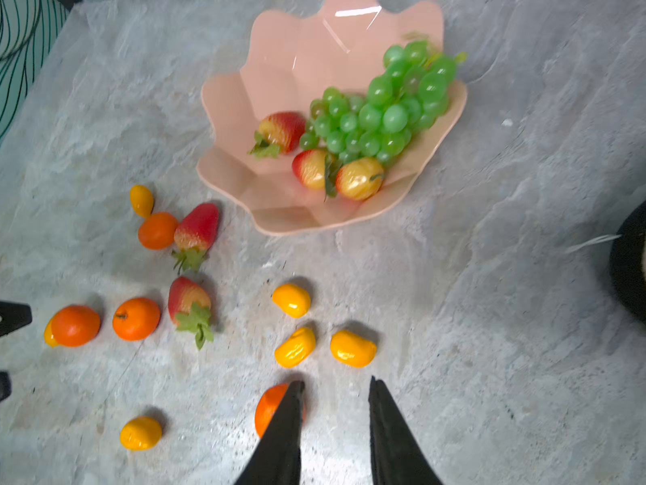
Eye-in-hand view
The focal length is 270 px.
Suppose the picture is shown in a mirror. Does the red strawberry at pixel (187, 300) then appear on the left?
no

If the red strawberry at pixel (187, 300) switched sides relative to the gripper, would it end up on the camera's left?
no

If the photo is revealed on screen with a downward wipe, which of the red-and-yellow strawberry at pixel (308, 165) or the red strawberry at pixel (187, 300) shows up first?
the red-and-yellow strawberry

